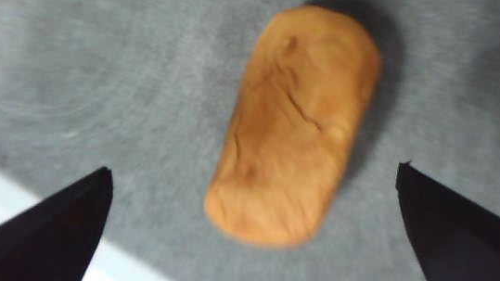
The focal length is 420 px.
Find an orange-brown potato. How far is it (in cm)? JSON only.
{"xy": [314, 66], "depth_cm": 14.0}
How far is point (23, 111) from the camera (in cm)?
23.3
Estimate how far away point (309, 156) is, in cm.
13.8
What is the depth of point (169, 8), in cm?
20.1
